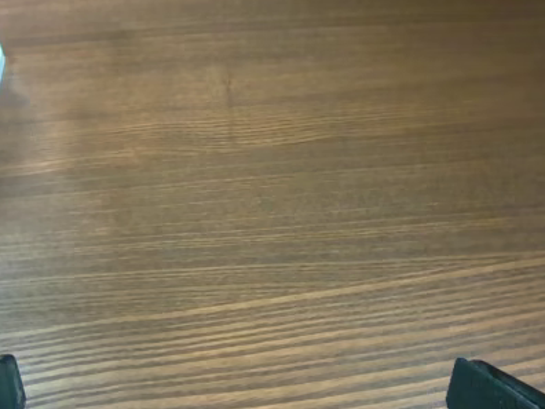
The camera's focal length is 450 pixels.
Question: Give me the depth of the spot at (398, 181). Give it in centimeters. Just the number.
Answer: 32.5

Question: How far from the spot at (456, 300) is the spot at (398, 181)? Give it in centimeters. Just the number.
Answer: 9.3

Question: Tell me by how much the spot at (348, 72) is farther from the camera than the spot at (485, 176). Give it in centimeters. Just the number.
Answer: 5.9

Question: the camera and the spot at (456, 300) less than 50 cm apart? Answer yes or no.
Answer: Yes

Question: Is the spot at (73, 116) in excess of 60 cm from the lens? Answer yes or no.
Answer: No

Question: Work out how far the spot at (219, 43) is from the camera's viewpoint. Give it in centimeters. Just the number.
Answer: 40.5

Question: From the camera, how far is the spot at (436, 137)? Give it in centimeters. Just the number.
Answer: 35.2

